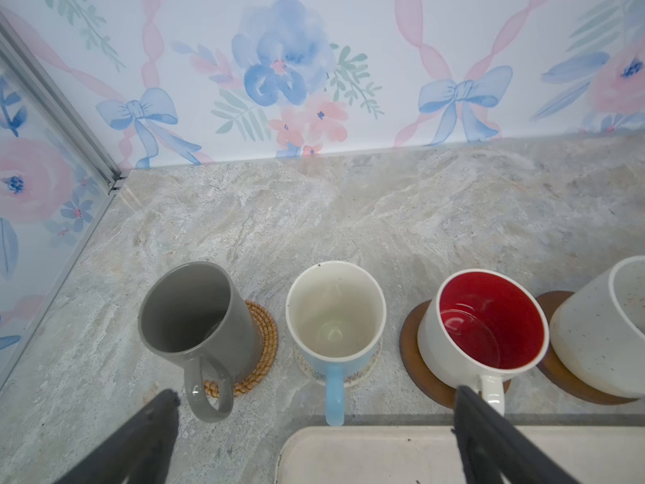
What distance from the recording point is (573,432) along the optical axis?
0.25m

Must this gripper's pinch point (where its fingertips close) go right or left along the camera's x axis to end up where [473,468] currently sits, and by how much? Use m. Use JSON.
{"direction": "right", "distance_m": 0.051}

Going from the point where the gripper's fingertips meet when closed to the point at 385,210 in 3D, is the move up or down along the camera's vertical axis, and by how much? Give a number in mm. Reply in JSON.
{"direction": "up", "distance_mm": 98}

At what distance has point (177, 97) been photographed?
1.525 feet

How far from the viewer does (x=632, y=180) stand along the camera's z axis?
43.0 cm

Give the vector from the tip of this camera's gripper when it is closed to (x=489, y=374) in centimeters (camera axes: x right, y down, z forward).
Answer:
(13.2, 4.2, 11.8)

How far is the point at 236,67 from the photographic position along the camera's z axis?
435 millimetres

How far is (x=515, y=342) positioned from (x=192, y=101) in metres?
0.56

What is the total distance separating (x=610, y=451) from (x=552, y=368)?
0.219ft

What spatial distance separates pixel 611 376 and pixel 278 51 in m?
0.52

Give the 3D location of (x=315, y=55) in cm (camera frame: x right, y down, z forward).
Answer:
(-1.3, -27.0, 42.6)

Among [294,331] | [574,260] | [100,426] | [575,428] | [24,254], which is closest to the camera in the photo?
[294,331]

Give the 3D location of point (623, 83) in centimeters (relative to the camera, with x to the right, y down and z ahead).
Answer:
(48.7, -24.0, 47.0)

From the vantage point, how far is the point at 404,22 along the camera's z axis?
401 millimetres

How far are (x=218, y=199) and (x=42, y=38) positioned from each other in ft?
1.09

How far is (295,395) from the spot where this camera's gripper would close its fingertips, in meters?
0.22

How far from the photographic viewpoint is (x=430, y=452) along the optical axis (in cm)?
25.0

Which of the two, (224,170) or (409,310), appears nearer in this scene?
(409,310)

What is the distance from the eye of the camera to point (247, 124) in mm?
503

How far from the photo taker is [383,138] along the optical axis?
530mm

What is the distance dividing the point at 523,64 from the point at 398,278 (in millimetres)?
382

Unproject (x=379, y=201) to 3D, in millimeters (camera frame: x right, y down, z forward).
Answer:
(91, -60, 441)

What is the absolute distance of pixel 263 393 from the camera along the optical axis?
0.29m

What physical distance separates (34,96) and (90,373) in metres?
0.43

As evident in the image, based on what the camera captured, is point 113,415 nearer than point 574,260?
Yes

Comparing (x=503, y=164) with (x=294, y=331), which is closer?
(x=294, y=331)

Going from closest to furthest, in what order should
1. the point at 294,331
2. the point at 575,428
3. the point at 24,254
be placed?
the point at 294,331 < the point at 575,428 < the point at 24,254
